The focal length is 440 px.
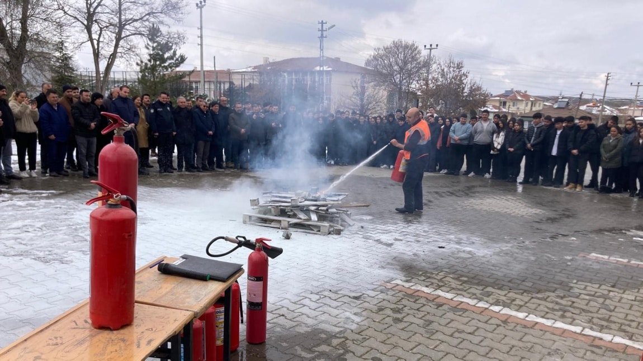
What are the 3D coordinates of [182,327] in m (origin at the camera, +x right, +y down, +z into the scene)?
(-0.72, 0.76, 2.29)

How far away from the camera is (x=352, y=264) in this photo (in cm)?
562

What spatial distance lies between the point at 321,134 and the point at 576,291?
11167 millimetres

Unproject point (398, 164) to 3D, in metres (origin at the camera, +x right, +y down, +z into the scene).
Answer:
(1.51, -0.31, 8.61)

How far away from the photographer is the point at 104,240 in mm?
2088

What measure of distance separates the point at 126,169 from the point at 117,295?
771mm

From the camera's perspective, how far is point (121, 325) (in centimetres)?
223

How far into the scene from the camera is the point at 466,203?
10.2 metres

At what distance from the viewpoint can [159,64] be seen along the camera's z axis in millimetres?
37281

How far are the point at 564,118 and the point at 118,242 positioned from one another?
13.7 meters

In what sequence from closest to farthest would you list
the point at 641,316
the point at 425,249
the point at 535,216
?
the point at 641,316 → the point at 425,249 → the point at 535,216

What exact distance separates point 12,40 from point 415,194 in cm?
2003

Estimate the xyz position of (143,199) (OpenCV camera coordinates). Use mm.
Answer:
(-3443, 363, 8539)

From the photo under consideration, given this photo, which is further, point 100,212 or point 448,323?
point 448,323

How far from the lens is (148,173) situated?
37.5ft

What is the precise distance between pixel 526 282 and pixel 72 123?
9.57 m

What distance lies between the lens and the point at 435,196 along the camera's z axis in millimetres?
10844

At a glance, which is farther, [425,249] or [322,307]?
[425,249]

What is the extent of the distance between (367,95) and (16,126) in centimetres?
3470

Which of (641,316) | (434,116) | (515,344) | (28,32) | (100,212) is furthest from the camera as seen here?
(28,32)

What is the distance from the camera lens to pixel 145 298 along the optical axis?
2.61m

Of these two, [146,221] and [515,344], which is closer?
[515,344]

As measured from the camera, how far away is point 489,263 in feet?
19.6
